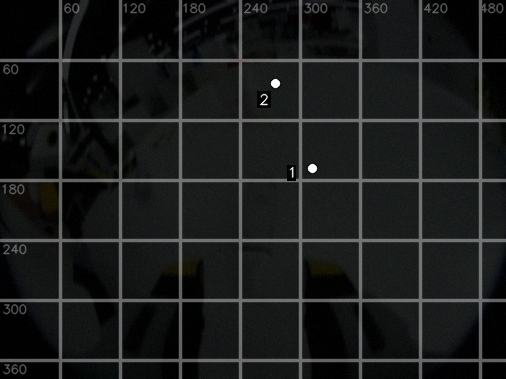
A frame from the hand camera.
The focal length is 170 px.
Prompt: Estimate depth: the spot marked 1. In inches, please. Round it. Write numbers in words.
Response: Eight inches.

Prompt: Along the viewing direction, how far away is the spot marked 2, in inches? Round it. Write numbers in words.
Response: Seventeen inches.

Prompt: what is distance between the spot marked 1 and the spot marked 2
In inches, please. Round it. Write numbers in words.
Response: Fifteen inches.

